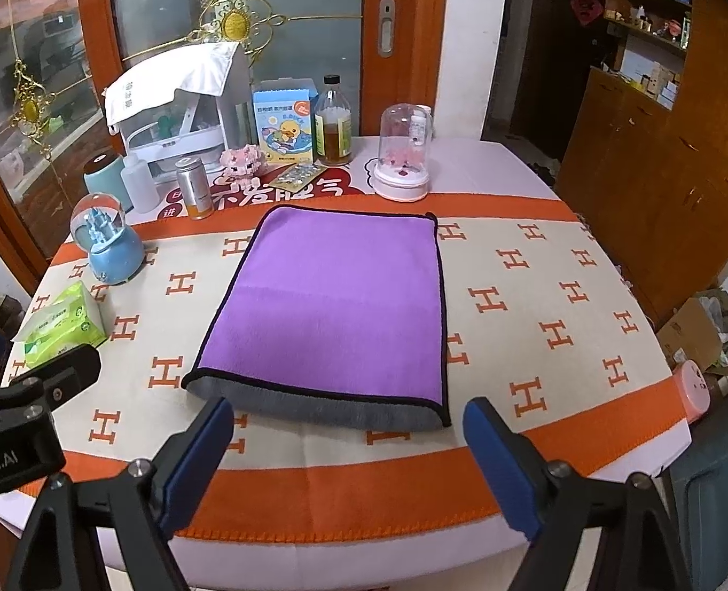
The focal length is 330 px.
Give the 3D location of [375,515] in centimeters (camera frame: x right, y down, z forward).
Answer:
(1.4, 20.7, 25.8)

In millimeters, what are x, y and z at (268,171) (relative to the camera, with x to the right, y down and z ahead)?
(-203, -269, 649)

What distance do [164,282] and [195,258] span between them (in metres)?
0.064

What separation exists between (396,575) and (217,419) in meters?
0.260

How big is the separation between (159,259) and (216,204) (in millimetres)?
164

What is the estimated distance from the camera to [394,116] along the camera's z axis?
0.482 m

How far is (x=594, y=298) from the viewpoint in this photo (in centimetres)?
45.0

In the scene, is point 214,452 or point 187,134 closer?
point 214,452

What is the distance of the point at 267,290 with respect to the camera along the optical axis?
424 millimetres

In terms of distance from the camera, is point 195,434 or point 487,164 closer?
point 195,434

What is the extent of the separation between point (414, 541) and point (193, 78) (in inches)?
30.23

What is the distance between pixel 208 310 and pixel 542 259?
1.741 ft

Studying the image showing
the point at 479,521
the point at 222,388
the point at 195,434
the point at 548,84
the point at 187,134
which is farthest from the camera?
the point at 548,84

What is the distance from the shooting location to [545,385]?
0.351 meters

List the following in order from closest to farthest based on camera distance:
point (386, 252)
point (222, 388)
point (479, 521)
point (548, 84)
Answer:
point (479, 521)
point (222, 388)
point (386, 252)
point (548, 84)

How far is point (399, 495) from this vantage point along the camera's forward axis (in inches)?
10.72

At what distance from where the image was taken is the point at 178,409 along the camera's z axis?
31.2 centimetres

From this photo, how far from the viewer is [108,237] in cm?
38.6

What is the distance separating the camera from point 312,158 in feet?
2.159

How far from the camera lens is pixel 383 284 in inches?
17.29

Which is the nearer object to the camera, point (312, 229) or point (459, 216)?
point (312, 229)

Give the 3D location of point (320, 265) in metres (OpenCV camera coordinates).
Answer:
(-0.061, -0.043, 0.457)

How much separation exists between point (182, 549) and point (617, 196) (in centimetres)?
231.8
